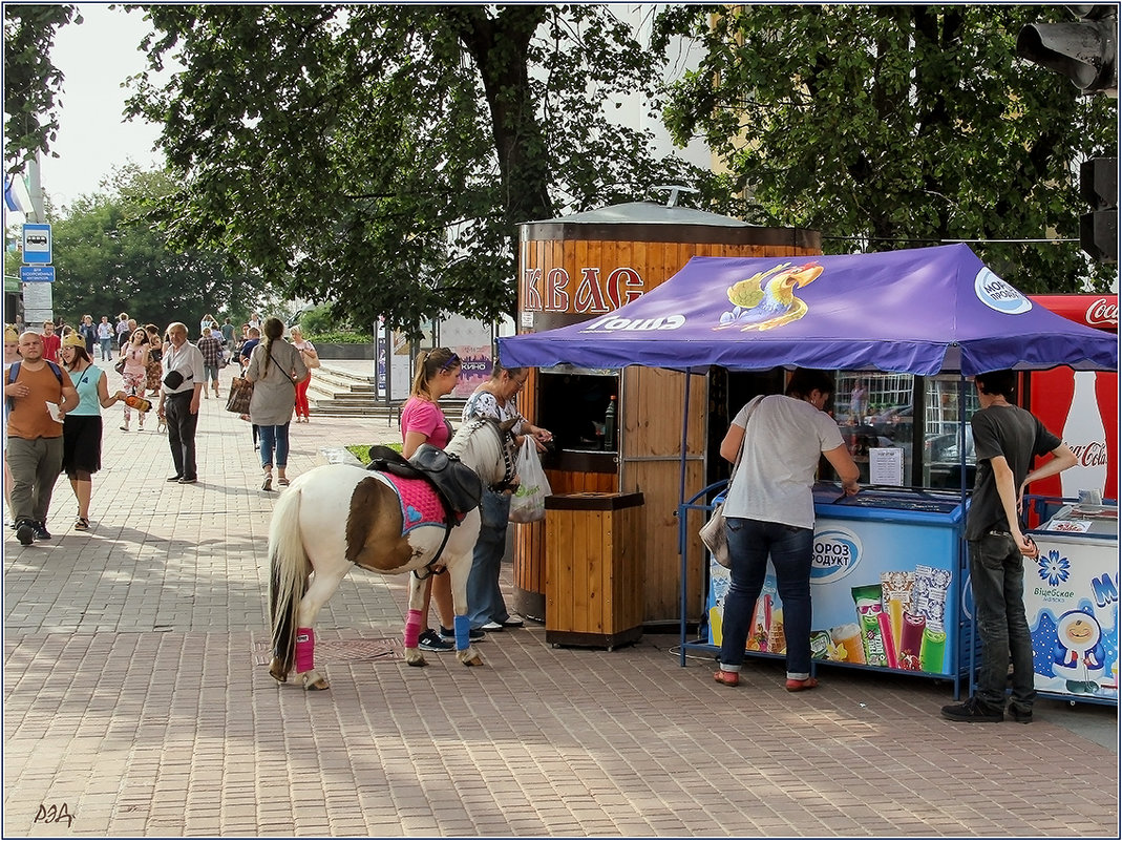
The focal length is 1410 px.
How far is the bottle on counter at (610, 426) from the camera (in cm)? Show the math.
Edges: (611, 394), (610, 451)
Physical size ≈ 39.2 cm
Apparent size = sqrt((611 - 610)^2 + (451 - 394)^2) = 57 px
Distance = focal length * physical size / apparent size = 1410 * 39.2 / 57 = 969.7 cm
